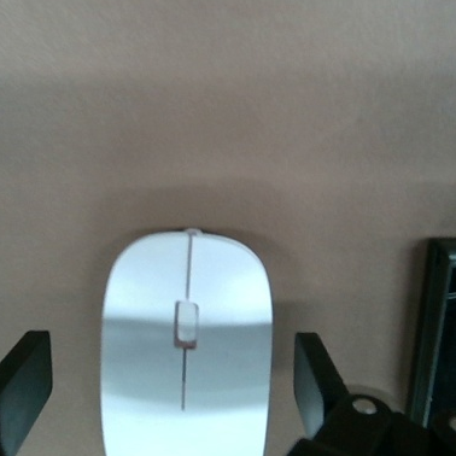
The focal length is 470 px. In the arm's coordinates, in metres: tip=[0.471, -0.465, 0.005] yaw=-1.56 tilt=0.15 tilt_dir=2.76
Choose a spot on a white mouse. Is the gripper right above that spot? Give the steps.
White mouse: at (188, 357)
Spot straight below the gripper: (172, 364)
Gap right in the picture ≈ 0.006 m
Gap up in the picture ≈ 0.010 m
Picture right, in the arm's axes = (cos(yaw), sin(yaw)) = (cos(-1.56), sin(-1.56)) = (0.011, -1.000)
Picture up, in the arm's axes = (-sin(yaw), cos(yaw)) = (1.000, 0.011)
Move = gap right × picture right + gap up × picture up = 0.006 × (0.011, -1.000) + 0.010 × (1.000, 0.011) = (0.010, -0.006) m
Target = tip + move = (0.471, -0.465) + (0.010, -0.006) = (0.481, -0.471) m
Length of the move = √(0.010² + (-0.006)²) = 0.012 m
Lined up (within 0.02 m)? 0.012 < 0.02, so yes
